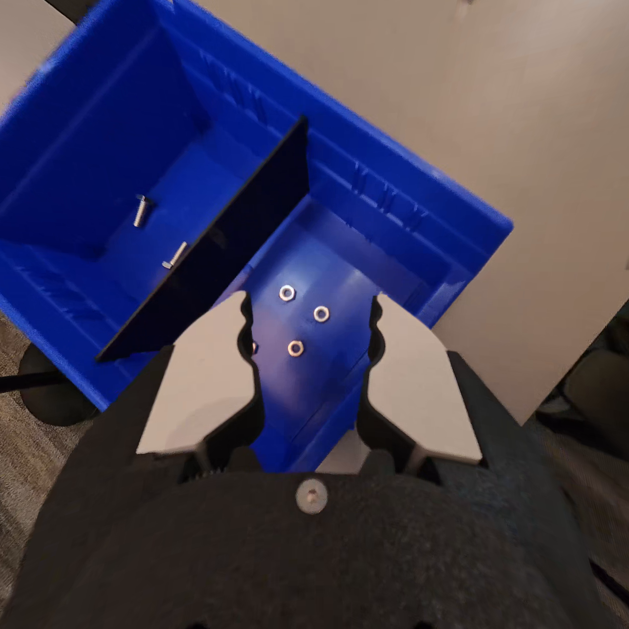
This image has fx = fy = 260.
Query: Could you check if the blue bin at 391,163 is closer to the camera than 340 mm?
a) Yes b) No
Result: a)
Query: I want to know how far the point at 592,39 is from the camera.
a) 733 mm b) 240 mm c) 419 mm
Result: b)
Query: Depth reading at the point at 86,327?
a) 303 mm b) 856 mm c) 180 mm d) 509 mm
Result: c)
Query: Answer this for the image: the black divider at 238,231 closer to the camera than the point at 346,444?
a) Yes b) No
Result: a)
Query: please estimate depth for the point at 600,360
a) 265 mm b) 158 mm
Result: a)
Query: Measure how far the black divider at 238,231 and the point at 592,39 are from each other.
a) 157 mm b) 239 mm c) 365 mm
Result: c)
